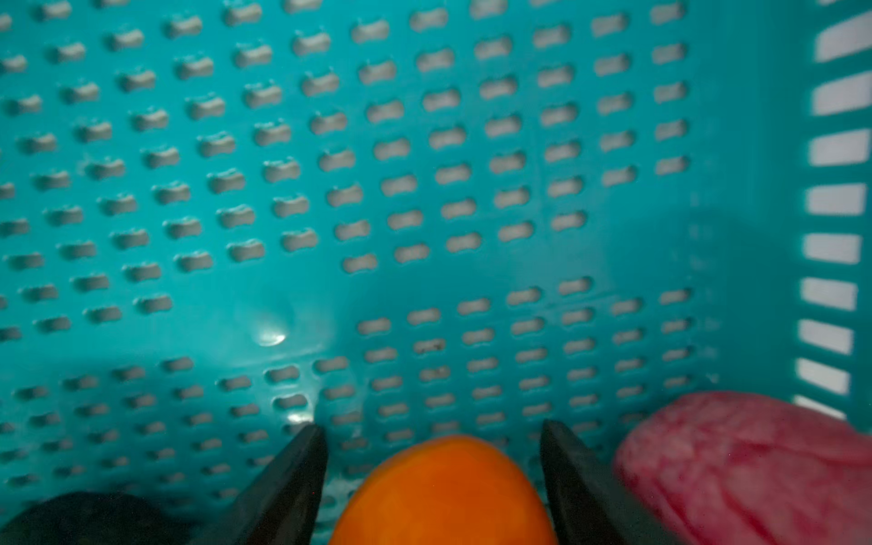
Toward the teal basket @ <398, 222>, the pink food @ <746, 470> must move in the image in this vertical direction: up.
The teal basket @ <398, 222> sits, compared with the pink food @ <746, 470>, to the left in the photo.
